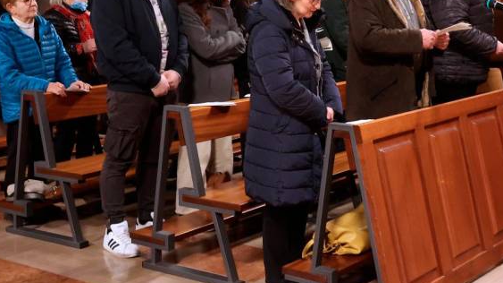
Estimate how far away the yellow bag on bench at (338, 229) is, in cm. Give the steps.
Opposite edges: (301, 257), (366, 223)
True span ≈ 35.9 cm
Apparent span = √((366 - 301)² + (257 - 223)²) = 73 px
Focal length ≈ 830 px
Depth = focal length · true span / apparent span = 830 · 35.9 / 73 = 408.2 cm
